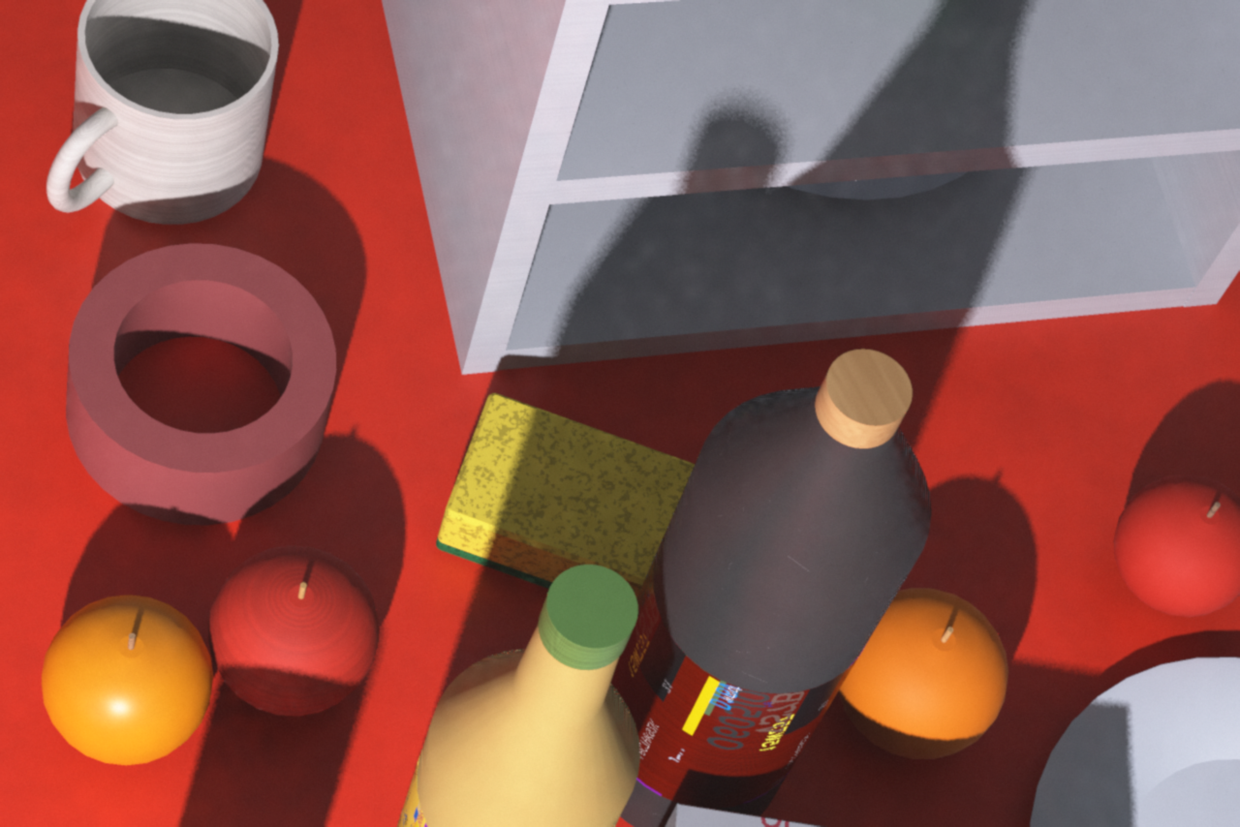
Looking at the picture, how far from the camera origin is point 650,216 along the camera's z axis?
1.387 metres

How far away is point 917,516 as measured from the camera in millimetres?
1065

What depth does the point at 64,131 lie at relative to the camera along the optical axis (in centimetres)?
137.1

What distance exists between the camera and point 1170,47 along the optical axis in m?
1.316

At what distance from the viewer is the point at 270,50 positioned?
1318mm

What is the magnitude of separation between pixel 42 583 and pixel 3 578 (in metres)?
0.016

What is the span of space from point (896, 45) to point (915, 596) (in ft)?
0.780

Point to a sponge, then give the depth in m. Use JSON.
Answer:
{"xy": [558, 497], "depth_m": 1.284}

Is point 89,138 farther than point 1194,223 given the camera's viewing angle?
No

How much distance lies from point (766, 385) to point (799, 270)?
0.058 meters

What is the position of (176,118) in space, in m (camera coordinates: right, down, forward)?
(-0.191, -0.127, 1.285)

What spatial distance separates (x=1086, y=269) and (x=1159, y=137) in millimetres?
136

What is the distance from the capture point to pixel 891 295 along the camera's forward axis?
139.0 centimetres

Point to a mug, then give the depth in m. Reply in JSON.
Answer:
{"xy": [169, 77], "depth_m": 1.391}

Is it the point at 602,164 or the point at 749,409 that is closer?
the point at 749,409

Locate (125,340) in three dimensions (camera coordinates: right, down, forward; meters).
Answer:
(-0.215, -0.032, 1.294)

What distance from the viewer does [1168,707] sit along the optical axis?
1315mm

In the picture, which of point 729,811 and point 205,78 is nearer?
point 729,811

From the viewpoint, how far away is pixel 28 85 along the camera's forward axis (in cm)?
137.9
